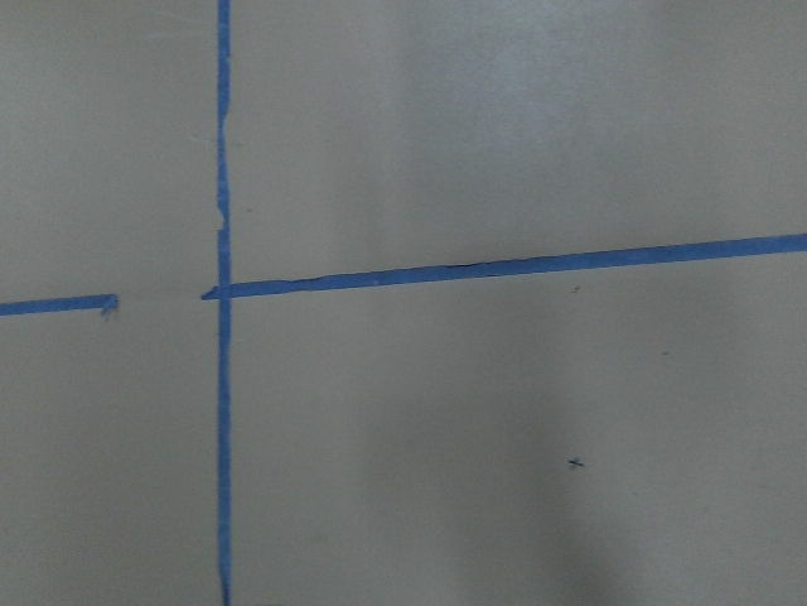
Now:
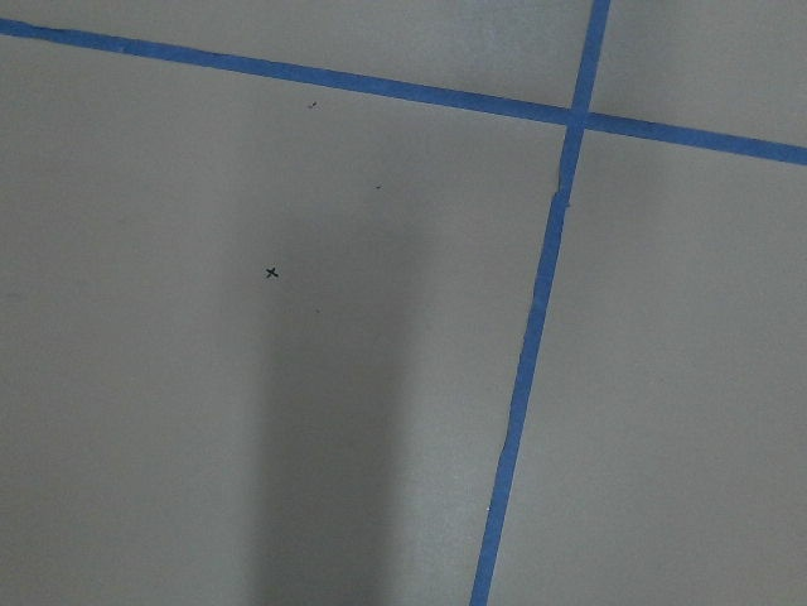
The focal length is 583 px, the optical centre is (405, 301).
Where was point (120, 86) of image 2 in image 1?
[383, 316]
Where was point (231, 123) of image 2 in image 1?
[497, 325]
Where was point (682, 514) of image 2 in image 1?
out of view
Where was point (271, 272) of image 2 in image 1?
[574, 461]
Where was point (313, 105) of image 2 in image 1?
[574, 289]
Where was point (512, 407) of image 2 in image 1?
out of view
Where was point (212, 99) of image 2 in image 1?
[473, 307]
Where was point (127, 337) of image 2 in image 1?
[443, 557]
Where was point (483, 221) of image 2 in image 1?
[786, 362]
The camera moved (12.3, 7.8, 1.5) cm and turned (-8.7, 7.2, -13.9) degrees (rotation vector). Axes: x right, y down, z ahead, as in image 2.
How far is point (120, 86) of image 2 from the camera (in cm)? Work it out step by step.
Same point in image 1: (383, 316)
Lens distortion: small
Without the rotation = (383, 316) rotated by (8.7, -7.2, 13.9) degrees = (317, 213)
Shift in x = 317 - 120 = 197 px
Pixels from centre = 317 - 405 = -88 px
Depth = (focal length · move right - pixels from centre · move ahead) / shift = (583 · 12.3 - (-88) · 1.5) / 197 = (7170.9 - (-132)) / 197 = 7302.9 / 197 = 37.1 cm
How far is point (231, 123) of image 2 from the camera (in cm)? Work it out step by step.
Same point in image 1: (497, 325)
Lens distortion: small
Without the rotation = (497, 325) rotated by (8.7, -7.2, 13.9) degrees = (426, 250)
Shift in x = 426 - 231 = 195 px
Pixels from centre = 426 - 405 = 21 px
Depth = (focal length · move right - pixels from centre · move ahead) / shift = (583 · 12.3 - 21 · 1.5) / 195 = (7170.9 - 31.5) / 195 = 7139.4 / 195 = 36.6 cm
